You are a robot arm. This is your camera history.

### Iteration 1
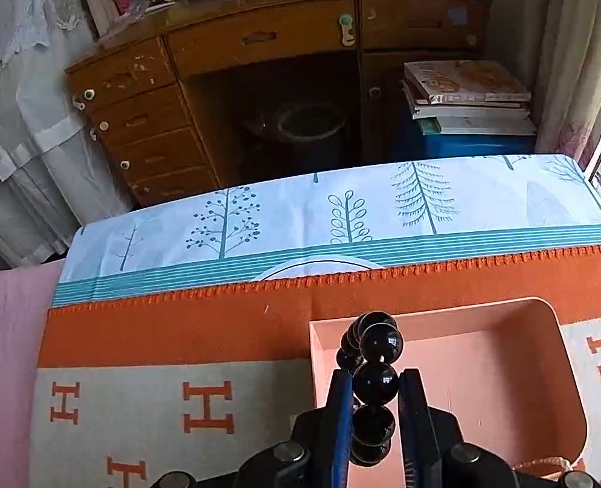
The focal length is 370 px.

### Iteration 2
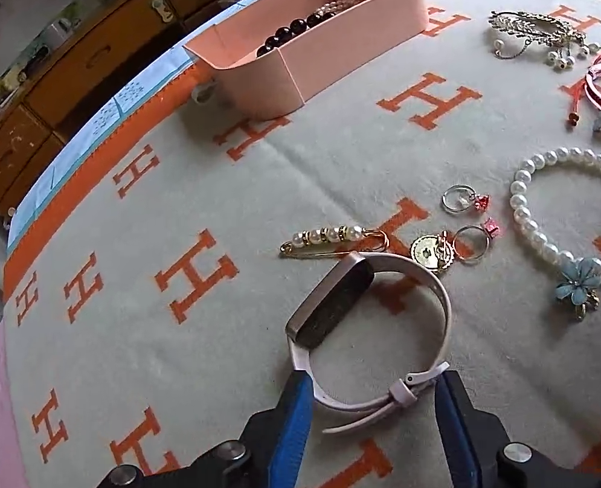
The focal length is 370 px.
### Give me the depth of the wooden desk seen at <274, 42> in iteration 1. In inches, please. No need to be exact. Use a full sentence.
The wooden desk seen at <274, 42> in iteration 1 has a depth from the camera of 34 inches.

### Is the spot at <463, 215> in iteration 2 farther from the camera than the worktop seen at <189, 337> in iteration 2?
No.

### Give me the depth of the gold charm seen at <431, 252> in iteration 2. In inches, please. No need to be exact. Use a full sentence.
The distance between the lens and the gold charm seen at <431, 252> in iteration 2 is 6 inches.

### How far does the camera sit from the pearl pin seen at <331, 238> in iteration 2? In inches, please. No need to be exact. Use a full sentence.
Looking through the camera, the pearl pin seen at <331, 238> in iteration 2 is about 7 inches away.

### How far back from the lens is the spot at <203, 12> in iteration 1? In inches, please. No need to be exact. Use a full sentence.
The depth of the spot at <203, 12> in iteration 1 is 32 inches.

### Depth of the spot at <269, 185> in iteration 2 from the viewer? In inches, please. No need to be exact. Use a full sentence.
Seen from the camera, the spot at <269, 185> in iteration 2 lies at a depth of 8 inches.

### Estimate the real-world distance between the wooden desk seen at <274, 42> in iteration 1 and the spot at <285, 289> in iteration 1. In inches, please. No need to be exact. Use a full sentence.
Measured point to point, the wooden desk seen at <274, 42> in iteration 1 and the spot at <285, 289> in iteration 1 are 30 inches apart.

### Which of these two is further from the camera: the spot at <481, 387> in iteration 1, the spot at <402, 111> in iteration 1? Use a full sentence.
Depth comparison of the spot at <481, 387> in iteration 1 and the spot at <402, 111> in iteration 1: the farther is the spot at <402, 111> in iteration 1.

